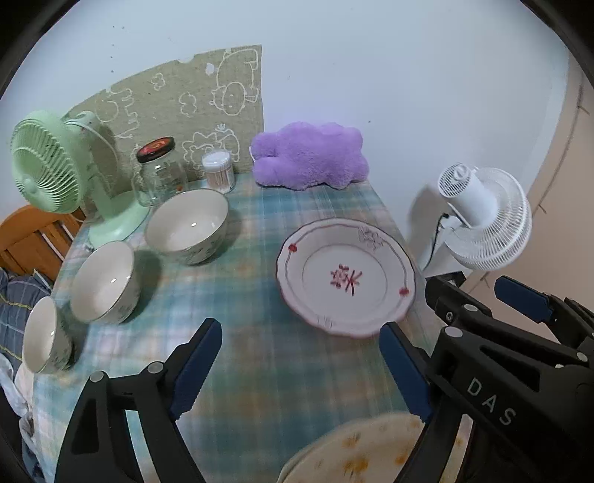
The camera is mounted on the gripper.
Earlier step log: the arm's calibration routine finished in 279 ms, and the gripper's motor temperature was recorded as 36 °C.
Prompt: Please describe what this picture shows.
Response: The picture shows black robotic grippers above a table with a plaid cloth, on which there are bowls, plates, a glass jar, a small container of thin white sticks, a fluffy purple object and a green fan, with a white fan at the right.

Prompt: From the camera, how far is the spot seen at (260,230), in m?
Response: ~0.356m.

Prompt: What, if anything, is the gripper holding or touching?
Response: Nothing; the gripper is empty.

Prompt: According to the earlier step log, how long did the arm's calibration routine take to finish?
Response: The arm's calibration routine took 279 ms to finish.

